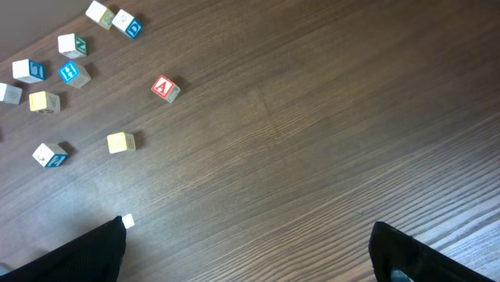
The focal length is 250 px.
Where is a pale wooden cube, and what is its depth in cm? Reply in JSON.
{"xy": [44, 100], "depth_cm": 43.0}
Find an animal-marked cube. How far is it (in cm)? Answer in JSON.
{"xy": [73, 74], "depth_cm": 43.0}
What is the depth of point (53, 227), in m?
0.436
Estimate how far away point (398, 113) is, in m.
0.409
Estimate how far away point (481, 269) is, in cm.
37.6
